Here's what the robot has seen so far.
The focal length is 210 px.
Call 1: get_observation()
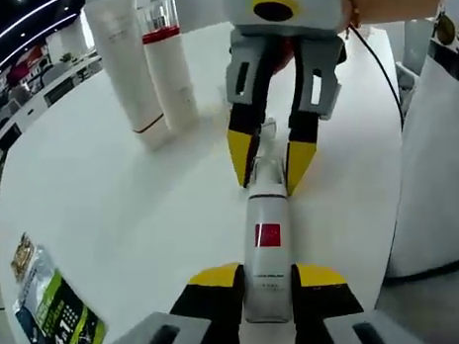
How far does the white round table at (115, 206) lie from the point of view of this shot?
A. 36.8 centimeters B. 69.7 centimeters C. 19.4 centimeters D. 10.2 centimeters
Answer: C. 19.4 centimeters
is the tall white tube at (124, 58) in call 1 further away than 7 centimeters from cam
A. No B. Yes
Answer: B. Yes
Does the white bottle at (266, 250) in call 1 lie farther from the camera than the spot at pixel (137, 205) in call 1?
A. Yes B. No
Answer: B. No
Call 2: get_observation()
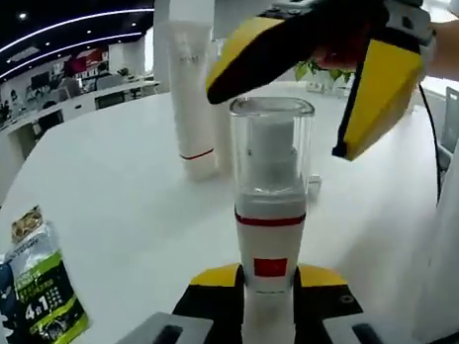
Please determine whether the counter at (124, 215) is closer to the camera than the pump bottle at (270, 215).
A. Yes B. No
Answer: B. No
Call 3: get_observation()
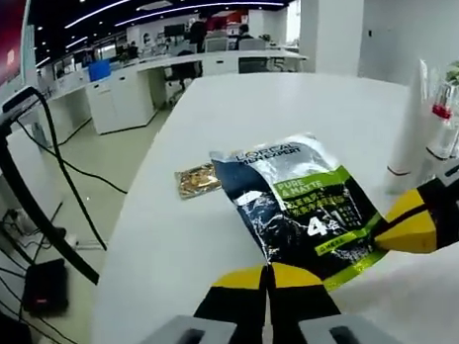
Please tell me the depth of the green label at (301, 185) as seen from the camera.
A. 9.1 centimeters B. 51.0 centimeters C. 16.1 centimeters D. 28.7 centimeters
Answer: C. 16.1 centimeters
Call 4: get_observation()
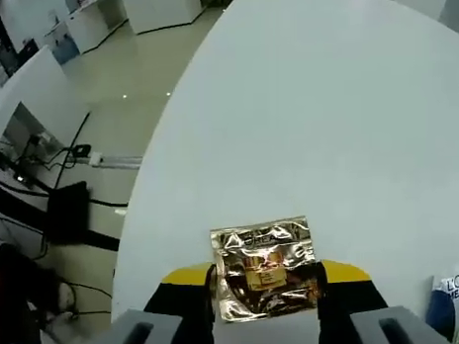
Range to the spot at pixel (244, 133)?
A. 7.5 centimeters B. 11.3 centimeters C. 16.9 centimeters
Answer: C. 16.9 centimeters
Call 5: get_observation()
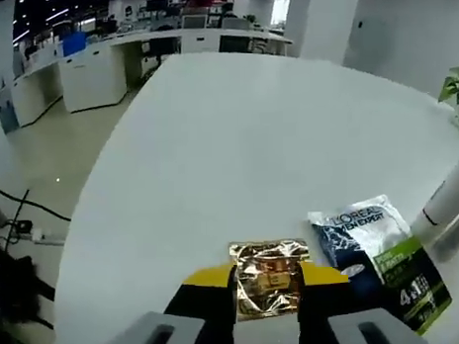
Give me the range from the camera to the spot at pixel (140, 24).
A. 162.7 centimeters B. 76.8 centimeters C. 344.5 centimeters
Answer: C. 344.5 centimeters
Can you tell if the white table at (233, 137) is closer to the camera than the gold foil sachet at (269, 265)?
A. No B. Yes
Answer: A. No
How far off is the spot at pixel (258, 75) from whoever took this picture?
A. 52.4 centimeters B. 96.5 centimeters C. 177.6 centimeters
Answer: A. 52.4 centimeters
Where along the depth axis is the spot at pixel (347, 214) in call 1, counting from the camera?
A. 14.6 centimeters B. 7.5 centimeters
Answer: A. 14.6 centimeters
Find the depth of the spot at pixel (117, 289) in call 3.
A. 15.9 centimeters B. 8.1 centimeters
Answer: A. 15.9 centimeters
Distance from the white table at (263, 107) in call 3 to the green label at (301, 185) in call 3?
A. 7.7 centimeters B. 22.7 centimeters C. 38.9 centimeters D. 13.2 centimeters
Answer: C. 38.9 centimeters
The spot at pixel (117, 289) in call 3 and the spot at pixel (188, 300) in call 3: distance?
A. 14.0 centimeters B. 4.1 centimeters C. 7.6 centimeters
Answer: C. 7.6 centimeters
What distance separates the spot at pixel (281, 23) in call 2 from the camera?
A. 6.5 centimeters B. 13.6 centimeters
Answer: A. 6.5 centimeters
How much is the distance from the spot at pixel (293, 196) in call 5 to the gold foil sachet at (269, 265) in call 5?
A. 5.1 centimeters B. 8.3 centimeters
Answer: B. 8.3 centimeters
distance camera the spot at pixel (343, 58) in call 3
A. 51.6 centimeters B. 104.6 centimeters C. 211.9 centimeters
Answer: C. 211.9 centimeters
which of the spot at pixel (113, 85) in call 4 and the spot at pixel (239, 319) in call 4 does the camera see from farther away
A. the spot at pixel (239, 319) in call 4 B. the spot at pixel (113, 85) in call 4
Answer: B. the spot at pixel (113, 85) in call 4
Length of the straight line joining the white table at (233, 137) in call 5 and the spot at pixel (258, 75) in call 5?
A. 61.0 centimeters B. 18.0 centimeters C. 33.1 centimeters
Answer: C. 33.1 centimeters
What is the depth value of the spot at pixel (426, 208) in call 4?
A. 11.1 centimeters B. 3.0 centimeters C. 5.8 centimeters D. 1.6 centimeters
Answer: A. 11.1 centimeters
